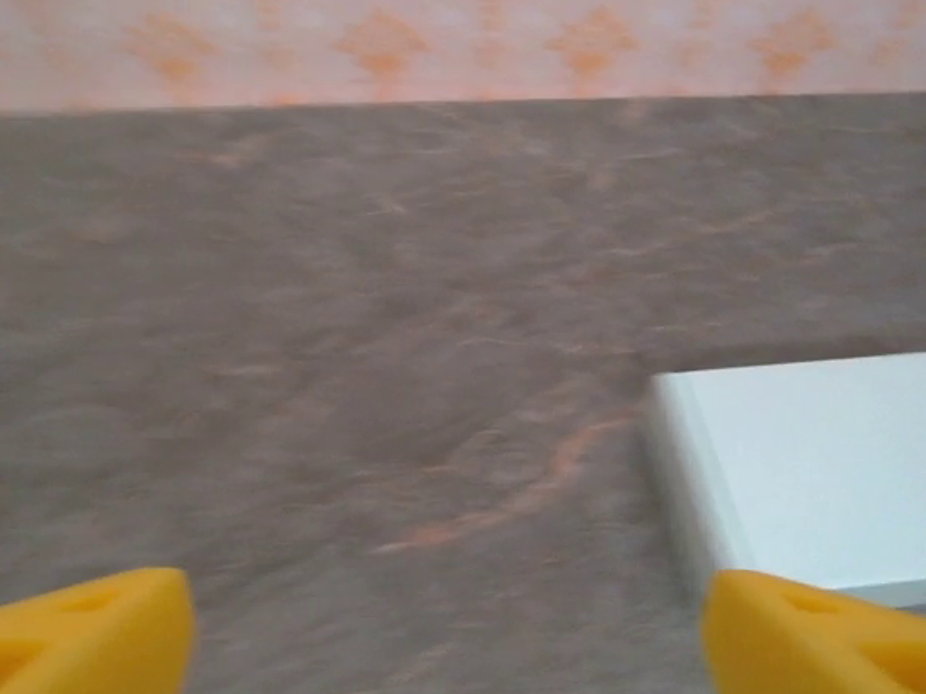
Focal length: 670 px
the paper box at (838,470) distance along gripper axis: 169 mm
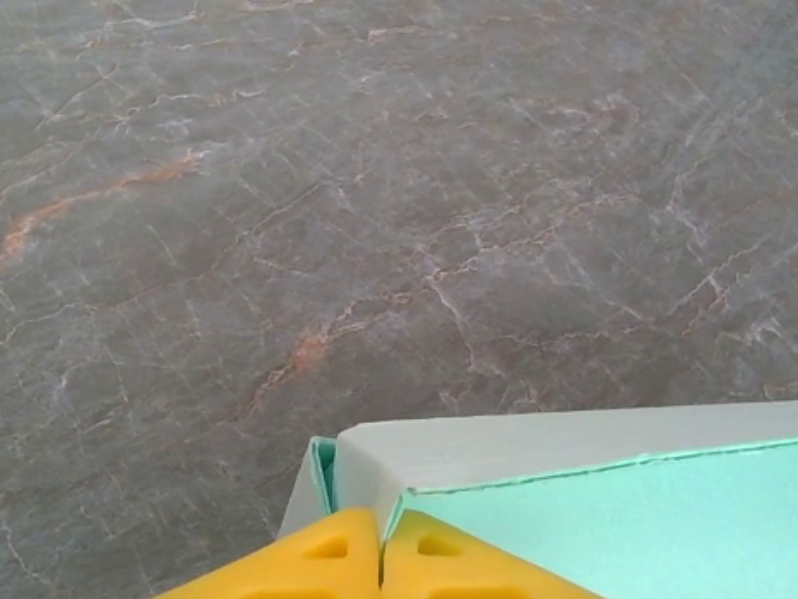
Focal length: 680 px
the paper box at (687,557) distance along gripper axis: 10 mm
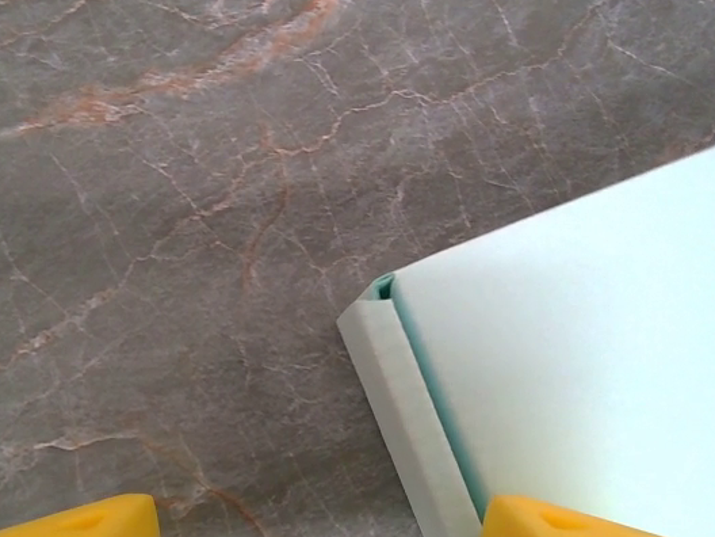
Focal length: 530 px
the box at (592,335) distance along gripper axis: 24 mm
